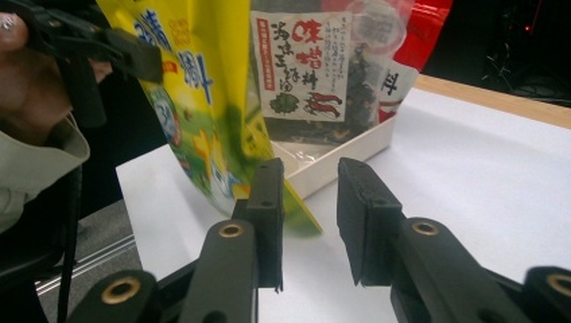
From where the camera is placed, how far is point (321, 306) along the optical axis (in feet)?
0.797

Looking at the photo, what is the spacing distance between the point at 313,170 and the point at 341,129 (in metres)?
0.072

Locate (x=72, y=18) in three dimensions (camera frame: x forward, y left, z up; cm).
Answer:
(19.2, 14.1, 9.5)

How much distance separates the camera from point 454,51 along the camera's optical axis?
4.814ft

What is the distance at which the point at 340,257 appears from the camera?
0.905 ft

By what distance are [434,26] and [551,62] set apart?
1.870 m

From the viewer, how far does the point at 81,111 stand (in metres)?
0.259

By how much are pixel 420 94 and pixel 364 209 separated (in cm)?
49.3

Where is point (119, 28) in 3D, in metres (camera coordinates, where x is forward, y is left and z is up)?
(0.186, 0.106, 0.085)

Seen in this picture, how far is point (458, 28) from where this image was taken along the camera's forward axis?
1.411m

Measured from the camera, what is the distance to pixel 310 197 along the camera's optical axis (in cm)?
34.5

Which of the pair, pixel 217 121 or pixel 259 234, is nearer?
pixel 259 234

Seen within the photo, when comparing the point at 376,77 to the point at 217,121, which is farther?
the point at 376,77

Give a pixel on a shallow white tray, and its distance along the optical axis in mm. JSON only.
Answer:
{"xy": [364, 147], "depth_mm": 357}

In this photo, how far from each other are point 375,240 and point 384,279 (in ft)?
0.041

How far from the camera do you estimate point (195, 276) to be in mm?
56

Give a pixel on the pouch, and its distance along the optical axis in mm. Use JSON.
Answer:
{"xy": [195, 81], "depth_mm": 155}

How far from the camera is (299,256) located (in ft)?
0.935
